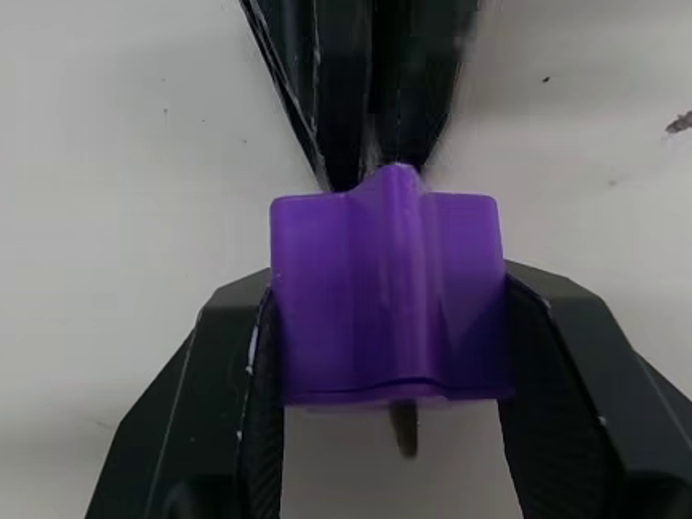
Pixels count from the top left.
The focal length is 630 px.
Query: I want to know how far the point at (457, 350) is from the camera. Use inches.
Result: 3.1
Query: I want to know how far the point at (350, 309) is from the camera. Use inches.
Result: 3.2
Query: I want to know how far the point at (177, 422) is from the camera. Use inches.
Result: 2.5
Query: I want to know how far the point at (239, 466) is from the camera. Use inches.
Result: 2.4
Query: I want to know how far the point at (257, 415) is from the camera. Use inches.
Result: 2.7
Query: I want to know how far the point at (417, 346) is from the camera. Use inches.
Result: 2.9
